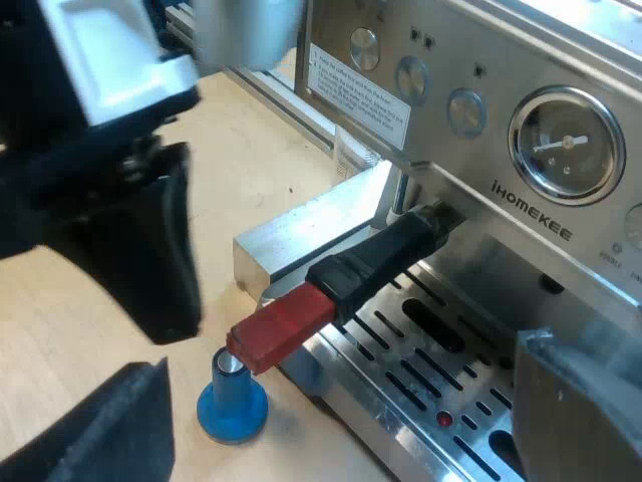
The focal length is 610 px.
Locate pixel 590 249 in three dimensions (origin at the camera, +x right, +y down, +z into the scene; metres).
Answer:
(0.103, -0.001, 0.244)

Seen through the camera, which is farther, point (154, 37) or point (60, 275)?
point (60, 275)

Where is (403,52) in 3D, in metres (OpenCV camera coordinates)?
(0.032, -0.087, 0.269)

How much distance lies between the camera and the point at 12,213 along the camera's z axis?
16.4cm

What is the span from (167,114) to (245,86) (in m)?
0.557

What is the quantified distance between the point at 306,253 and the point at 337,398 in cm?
12.8

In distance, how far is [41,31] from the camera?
187mm

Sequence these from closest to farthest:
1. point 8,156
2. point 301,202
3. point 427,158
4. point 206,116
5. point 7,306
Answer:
1. point 8,156
2. point 427,158
3. point 7,306
4. point 301,202
5. point 206,116

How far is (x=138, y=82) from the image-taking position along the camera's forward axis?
0.685 ft

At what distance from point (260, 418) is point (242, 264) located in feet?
0.440

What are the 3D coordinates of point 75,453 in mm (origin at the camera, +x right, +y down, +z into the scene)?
(-31, 25, 76)

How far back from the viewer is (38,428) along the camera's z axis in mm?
435

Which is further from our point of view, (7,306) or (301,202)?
(301,202)

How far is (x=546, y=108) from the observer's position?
0.231 metres

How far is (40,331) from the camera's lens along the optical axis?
19.29 inches

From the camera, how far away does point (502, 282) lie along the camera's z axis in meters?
0.448

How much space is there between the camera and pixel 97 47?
197 millimetres

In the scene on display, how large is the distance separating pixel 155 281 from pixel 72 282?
1.064ft

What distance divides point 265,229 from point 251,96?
285mm

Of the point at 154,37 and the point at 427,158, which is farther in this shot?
the point at 427,158

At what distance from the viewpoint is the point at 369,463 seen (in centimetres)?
43.9

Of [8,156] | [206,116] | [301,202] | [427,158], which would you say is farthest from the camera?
[206,116]

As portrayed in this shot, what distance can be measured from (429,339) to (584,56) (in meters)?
0.271
